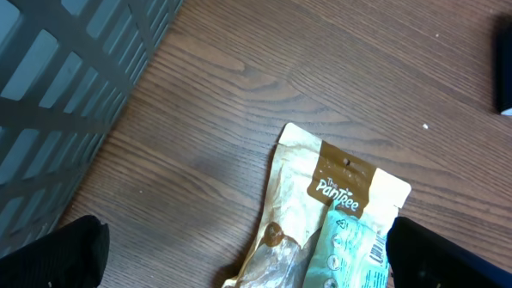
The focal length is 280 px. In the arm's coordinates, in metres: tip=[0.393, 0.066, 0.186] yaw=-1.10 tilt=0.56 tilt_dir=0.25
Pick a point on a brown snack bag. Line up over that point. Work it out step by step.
Brown snack bag: pixel (318, 175)
Spot straight below the gripper: (212, 183)
Offset right in the image ≈ 0.106 m
Offset up in the image ≈ 0.009 m
Image right, in the arm's axes = (cos(yaw), sin(yaw)) = (cos(-1.10), sin(-1.10)) = (0.454, -0.891)
Image up, in the arm's axes = (-sin(yaw), cos(yaw)) = (0.891, 0.454)
Move = offset right × image right + offset up × image up = 0.106 × (0.454, -0.891) + 0.009 × (0.891, 0.454) = (0.056, -0.090) m
New position = tip + move = (0.393, 0.066) + (0.056, -0.090) = (0.449, -0.024) m
Length of the move = √(0.056² + (-0.090)²) = 0.106 m
Already lined up (within 0.02 m)? 0.106 ≥ 0.02, so no
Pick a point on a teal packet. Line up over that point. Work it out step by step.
Teal packet: pixel (349, 262)
Spot straight below the gripper: (212, 183)
Offset right in the image ≈ 0.123 m
Offset up in the image ≈ -0.068 m
Image right, in the arm's axes = (cos(yaw), sin(yaw)) = (cos(-1.10), sin(-1.10)) = (0.454, -0.891)
Image up, in the arm's axes = (-sin(yaw), cos(yaw)) = (0.891, 0.454)
Move = offset right × image right + offset up × image up = 0.123 × (0.454, -0.891) + (-0.068) × (0.891, 0.454) = (-0.005, -0.140) m
New position = tip + move = (0.393, 0.066) + (-0.005, -0.140) = (0.388, -0.074) m
Length of the move = √((-0.005)² + (-0.140)²) = 0.140 m
Already lined up (within 0.02 m)? 0.140 ≥ 0.02, so no
